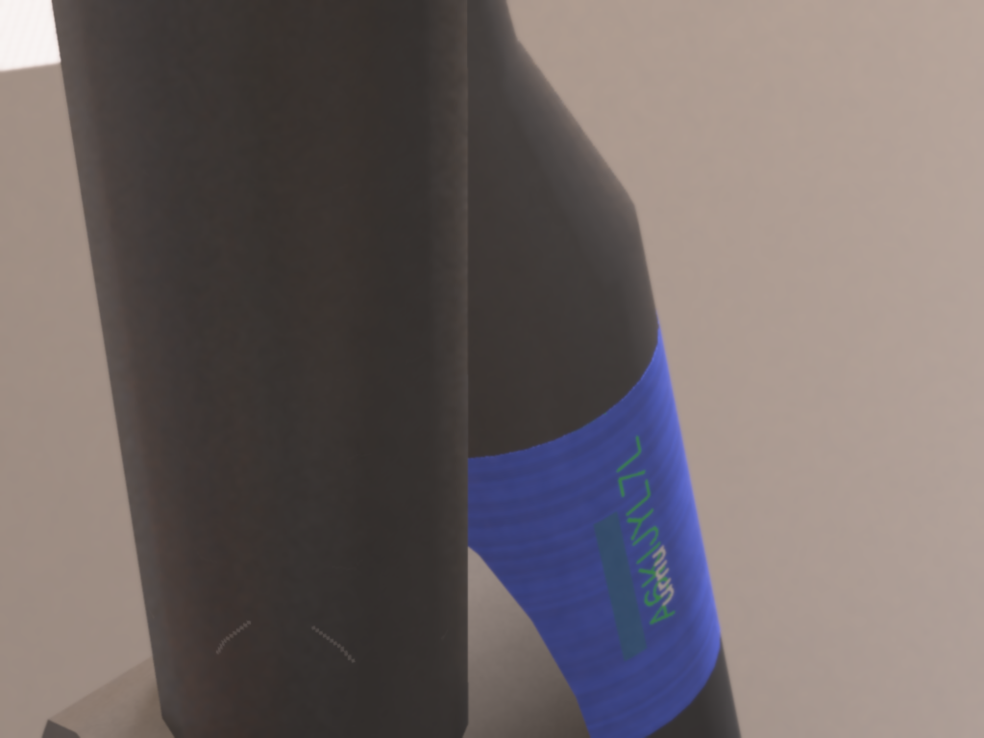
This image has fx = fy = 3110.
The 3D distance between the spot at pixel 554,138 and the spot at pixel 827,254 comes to 24.6 cm.
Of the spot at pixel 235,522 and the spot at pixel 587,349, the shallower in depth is the spot at pixel 235,522.
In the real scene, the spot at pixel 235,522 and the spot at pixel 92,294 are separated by 44.1 cm, point to point.
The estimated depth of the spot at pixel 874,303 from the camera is 73.9 cm.
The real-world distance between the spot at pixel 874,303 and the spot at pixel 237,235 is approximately 42.8 cm.
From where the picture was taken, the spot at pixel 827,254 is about 75.8 cm away.
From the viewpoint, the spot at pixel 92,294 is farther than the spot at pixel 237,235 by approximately 47.8 cm.
